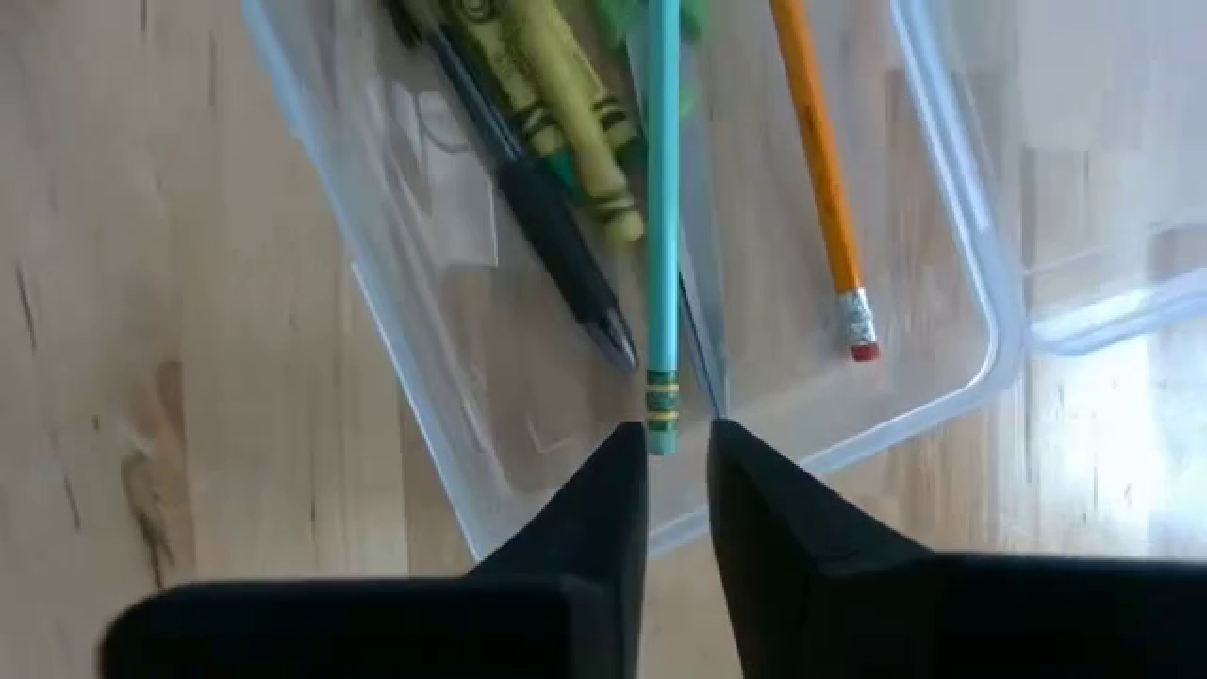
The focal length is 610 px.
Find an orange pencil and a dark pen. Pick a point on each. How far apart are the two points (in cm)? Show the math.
Orange pencil: at (798, 55), depth ≈ 15.0 cm
Dark pen: at (525, 185), depth ≈ 13.8 cm
Gap across the image ≈ 7.4 cm
Depth gap = 15.0 - 13.8 = 1.2 cm
Distance = √(gap across the image² + depth gap²) = √(7.4² + 1.2²) = 7.5 cm
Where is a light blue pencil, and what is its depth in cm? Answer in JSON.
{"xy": [664, 336], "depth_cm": 12.7}
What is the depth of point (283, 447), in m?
0.137
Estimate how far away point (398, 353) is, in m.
0.142
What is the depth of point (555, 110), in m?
0.138
